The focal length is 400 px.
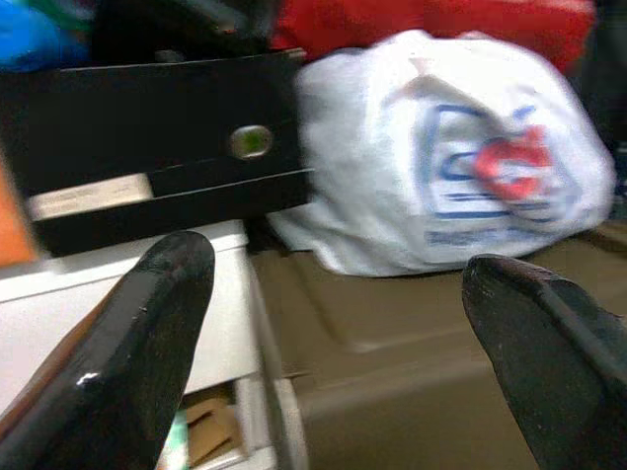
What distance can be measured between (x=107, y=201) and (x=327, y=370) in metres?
0.20

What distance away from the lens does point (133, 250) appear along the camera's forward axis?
337 millimetres

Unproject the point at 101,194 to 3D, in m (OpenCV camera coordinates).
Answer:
(-0.155, -0.030, 0.294)

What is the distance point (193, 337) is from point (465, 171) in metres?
0.32

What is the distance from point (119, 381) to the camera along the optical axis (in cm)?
5.7

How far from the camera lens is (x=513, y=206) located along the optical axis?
1.137ft

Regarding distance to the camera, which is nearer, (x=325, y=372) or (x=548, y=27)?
(x=325, y=372)

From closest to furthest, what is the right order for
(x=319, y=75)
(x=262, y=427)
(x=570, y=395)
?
(x=570, y=395)
(x=319, y=75)
(x=262, y=427)

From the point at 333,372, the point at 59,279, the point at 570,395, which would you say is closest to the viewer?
the point at 570,395

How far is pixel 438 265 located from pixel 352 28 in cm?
24.5

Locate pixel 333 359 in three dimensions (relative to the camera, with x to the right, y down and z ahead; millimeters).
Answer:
(13, 86, 277)

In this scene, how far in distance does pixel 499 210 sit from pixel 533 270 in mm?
299

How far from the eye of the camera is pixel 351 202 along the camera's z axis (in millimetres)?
352

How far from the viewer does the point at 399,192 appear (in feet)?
1.11

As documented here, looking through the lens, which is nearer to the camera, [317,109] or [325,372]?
[325,372]

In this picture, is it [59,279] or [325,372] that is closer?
[325,372]

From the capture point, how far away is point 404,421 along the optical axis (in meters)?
0.25

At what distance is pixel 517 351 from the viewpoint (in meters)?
0.08

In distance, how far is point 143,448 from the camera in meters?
0.07

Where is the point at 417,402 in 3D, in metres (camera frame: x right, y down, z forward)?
(0.065, 0.105, 0.251)

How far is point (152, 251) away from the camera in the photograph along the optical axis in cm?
8.3

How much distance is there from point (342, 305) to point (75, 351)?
0.945 ft
